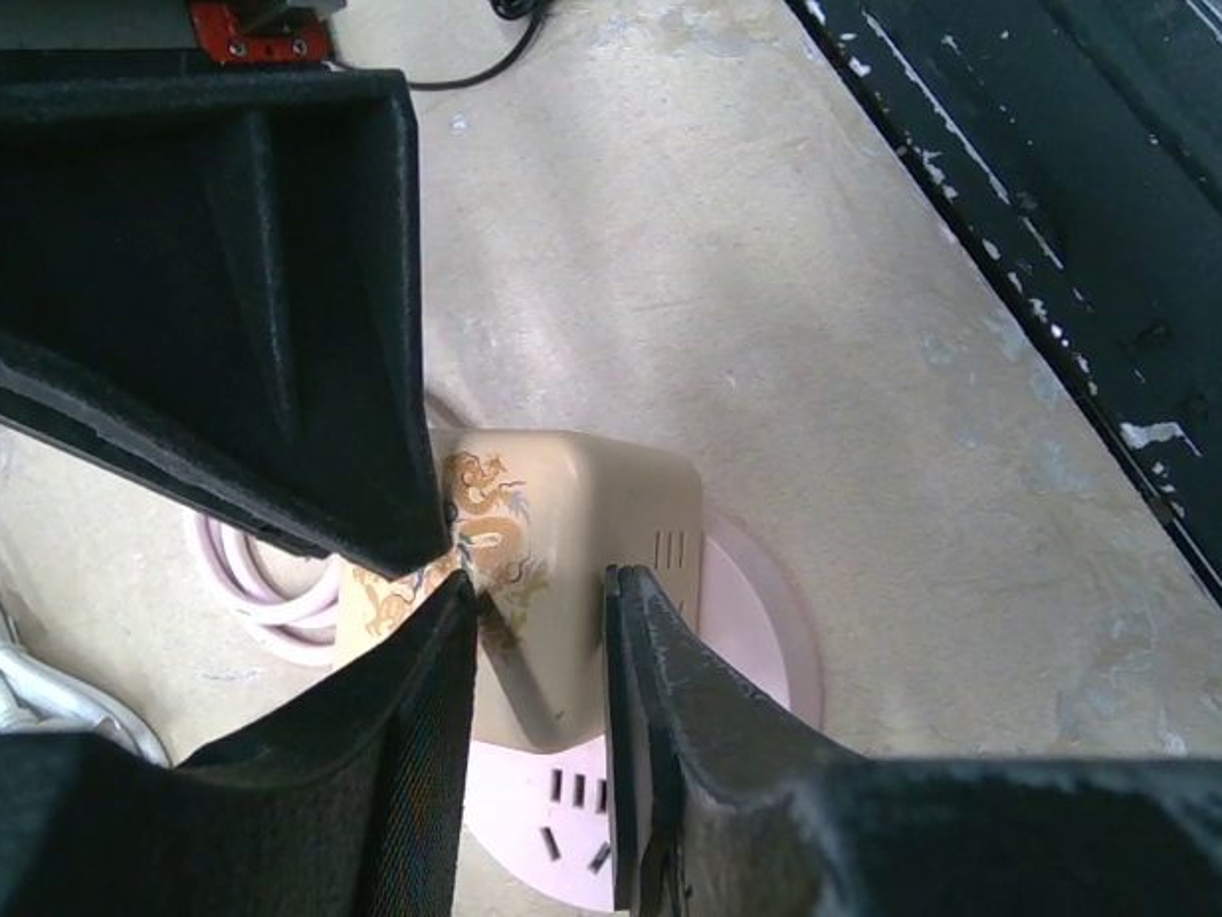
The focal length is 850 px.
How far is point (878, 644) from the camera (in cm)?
20.4
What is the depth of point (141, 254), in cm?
10.1
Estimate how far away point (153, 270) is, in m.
0.102
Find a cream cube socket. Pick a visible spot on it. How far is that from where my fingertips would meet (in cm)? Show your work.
Where the fingertips would meet: at (557, 589), depth: about 14.8 cm
Cream cube socket: at (569, 502), depth: about 14.4 cm
Forward = object depth - fingertip depth = 14.4 - 14.8 = -0.4 cm
Right of the fingertips: about 0.2 cm
Down from the fingertips: about -1.5 cm
Total distance = sqrt(forward^2 + right^2 + down^2) = sqrt((-0.4)^2 + 0.2^2 + (-1.5)^2) = 1.6 cm
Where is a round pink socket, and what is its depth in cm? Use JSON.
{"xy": [535, 807], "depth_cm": 20.9}
